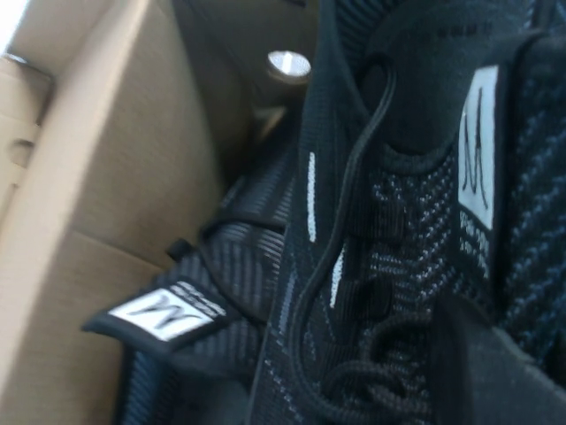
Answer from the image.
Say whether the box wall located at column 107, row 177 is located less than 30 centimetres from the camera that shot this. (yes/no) Yes.
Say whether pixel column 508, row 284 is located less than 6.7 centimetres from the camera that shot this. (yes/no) No.
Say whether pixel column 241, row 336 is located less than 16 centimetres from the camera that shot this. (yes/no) No.
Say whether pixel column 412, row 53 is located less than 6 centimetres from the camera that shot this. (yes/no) No.
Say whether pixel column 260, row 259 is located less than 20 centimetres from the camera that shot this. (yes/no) No.
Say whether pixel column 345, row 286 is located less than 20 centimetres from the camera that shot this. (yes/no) Yes.
